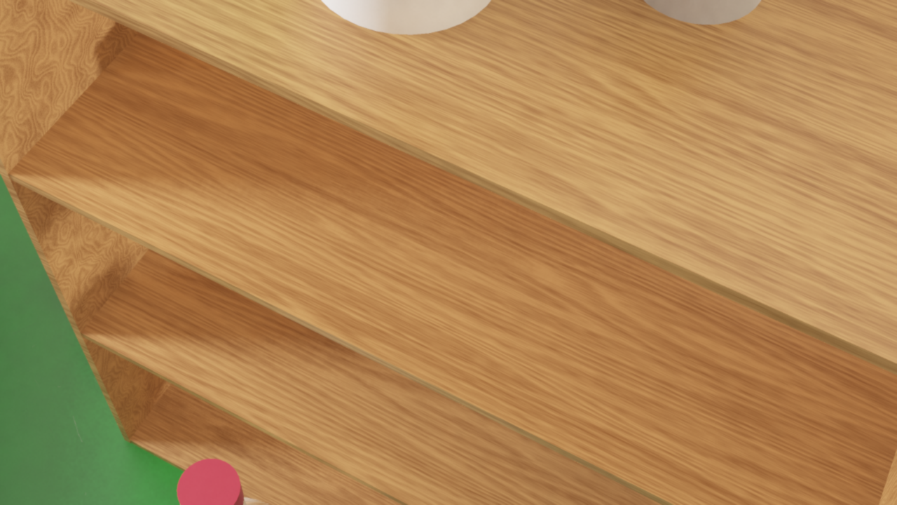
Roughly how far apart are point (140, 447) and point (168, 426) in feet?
0.08

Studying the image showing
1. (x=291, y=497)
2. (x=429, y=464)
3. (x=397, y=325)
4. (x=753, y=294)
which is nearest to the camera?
(x=753, y=294)

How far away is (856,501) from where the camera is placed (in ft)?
1.68

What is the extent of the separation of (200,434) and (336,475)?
0.361 feet

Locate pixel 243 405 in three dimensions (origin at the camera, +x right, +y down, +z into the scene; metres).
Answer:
(-0.127, 0.094, 0.706)

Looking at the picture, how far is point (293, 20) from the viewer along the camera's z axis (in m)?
0.42

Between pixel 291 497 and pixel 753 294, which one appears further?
pixel 291 497

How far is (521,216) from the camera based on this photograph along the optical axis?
0.59 metres

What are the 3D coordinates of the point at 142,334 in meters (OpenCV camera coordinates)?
(-0.195, 0.053, 0.729)

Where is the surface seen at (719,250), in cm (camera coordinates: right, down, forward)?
(8.9, -0.1, 37.5)

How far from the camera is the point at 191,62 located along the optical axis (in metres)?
0.63

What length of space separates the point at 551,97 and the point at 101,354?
46.6 centimetres

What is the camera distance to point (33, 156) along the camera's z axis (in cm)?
59.0

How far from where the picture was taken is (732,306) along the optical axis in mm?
564

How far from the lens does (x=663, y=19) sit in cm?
43.0

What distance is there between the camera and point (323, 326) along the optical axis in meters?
0.55

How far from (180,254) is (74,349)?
398mm

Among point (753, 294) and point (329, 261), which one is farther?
point (329, 261)

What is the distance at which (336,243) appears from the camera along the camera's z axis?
0.57 metres

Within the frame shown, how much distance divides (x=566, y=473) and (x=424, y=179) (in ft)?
0.71

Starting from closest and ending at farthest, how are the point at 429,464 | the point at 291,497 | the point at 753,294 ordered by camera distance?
the point at 753,294 < the point at 429,464 < the point at 291,497

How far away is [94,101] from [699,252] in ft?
1.21

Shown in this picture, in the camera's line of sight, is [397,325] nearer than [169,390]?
Yes
